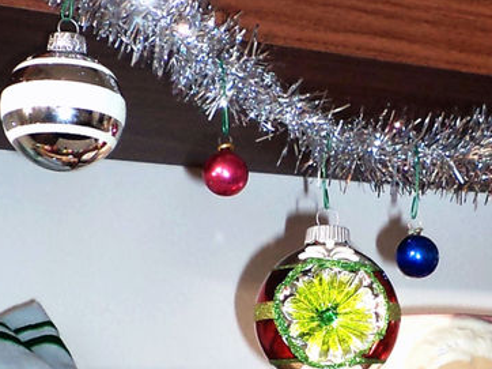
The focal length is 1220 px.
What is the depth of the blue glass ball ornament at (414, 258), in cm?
83.0
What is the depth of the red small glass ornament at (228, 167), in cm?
72.3
